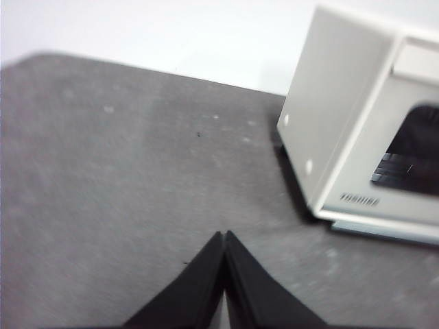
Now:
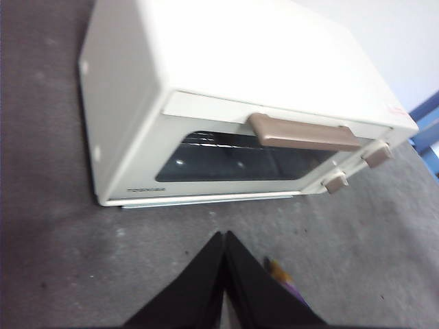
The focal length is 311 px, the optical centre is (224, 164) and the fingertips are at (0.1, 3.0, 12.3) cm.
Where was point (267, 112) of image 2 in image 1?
out of view
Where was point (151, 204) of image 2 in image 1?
[362, 226]
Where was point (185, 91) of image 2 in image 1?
[417, 40]
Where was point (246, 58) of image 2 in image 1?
out of view
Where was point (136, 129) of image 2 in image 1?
[363, 101]
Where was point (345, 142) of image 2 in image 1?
out of view
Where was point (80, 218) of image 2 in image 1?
[292, 231]
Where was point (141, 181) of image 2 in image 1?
[358, 182]
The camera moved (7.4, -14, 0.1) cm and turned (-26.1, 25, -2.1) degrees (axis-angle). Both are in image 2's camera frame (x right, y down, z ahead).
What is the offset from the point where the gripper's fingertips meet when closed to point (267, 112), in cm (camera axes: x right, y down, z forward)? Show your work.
Same point in image 1: out of view, so can't triangulate
Depth by eye ≈ 25.6 cm
Right of the camera = (x - centre x) · depth / focal length = (267 - 224) · 25.6 / 311 = 3.5 cm
Down from the camera = (y - centre y) · depth / focal length = (112 - 164) · 25.6 / 311 = -4.3 cm
From the fingertips = (right, down, depth) - fingertips = (3.5, -4.3, 25.6) - (0.1, 3.0, 12.3) = (3.4, -7.3, 13.3) cm
Between the fingers? no
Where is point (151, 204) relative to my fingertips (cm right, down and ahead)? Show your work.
Same point in image 1: (362, 226)
Lens distortion: small
With the camera's turn undone = (362, 226) rotated by (26.1, -25, 2.1) degrees = (217, 83)
Parallax in y = 83 - 204 = -121 px
Pixels from centre = 83 - 164 = -81 px
Depth = (focal length · move down - pixels from centre · move ahead) / parallax = (311 · (-14) - (-81) · 0.1) / (-121) = (-4354 - (-8.1)) / (-121) = -4345.9 / (-121) = 35.9 cm
Right of the camera = (x - centre x) · depth / focal length = (151 - 224) · 35.9 / 311 = -8.4 cm
Down from the camera = (y - centre y) · depth / focal length = (204 - 164) · 35.9 / 311 = 4.6 cm
From the fingertips = (right, down, depth) - fingertips = (-8.4, 4.6, 35.9) - (0.1, 3.0, 12.3) = (-8.5, 1.6, 23.6) cm
Between the fingers? no
